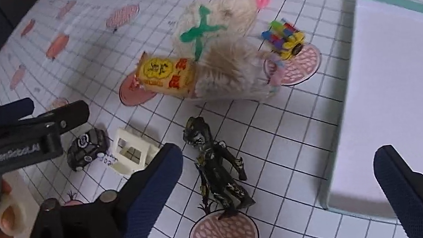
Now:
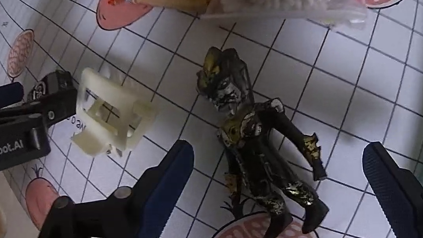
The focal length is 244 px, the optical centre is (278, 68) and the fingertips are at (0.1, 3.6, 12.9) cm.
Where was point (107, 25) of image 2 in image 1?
[128, 102]
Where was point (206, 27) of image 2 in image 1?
[189, 106]
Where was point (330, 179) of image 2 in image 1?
[260, 189]
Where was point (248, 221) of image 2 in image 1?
[213, 215]
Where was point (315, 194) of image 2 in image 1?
[245, 191]
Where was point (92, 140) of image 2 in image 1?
[123, 167]
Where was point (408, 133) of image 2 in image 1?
[312, 161]
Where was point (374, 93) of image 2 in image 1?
[288, 138]
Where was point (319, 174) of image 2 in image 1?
[242, 177]
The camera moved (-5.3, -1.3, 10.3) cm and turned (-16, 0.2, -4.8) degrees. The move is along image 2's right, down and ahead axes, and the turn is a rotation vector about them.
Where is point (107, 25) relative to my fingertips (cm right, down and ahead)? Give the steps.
Same point in image 1: (128, 102)
Lens distortion: significant, but it mostly cancels in the depth
Without the rotation = (128, 102) rotated by (16, -0.2, 4.8) degrees = (126, 21)
Shift in x = 126 - 107 = 19 px
Pixels from centre = 126 - 278 = -152 px
Depth = (focal length * move right - pixels from centre * move ahead) / shift = (244 * (-5.3) - (-152) * 10.3) / 19 = (-1293.2 - (-1565.6)) / 19 = 272.4 / 19 = 14.3 cm
Right of the camera: about -12.4 cm
Down from the camera: about -3.1 cm
From the fingertips = (right, down, depth) - fingertips = (-12.4, -3.1, 14.3) - (0.1, 3.6, 12.9) = (-12.5, -6.7, 1.4) cm
Between the fingers? no
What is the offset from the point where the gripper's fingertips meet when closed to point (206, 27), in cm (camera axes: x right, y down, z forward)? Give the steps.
Same point in image 1: (189, 106)
Lens distortion: too large to triangulate
Estimated depth: about 15.1 cm
Right of the camera: about -4.6 cm
Down from the camera: about -2.6 cm
From the fingertips = (right, down, depth) - fingertips = (-4.6, -2.6, 15.1) - (0.1, 3.6, 12.9) = (-4.7, -6.2, 2.2) cm
Between the fingers? no
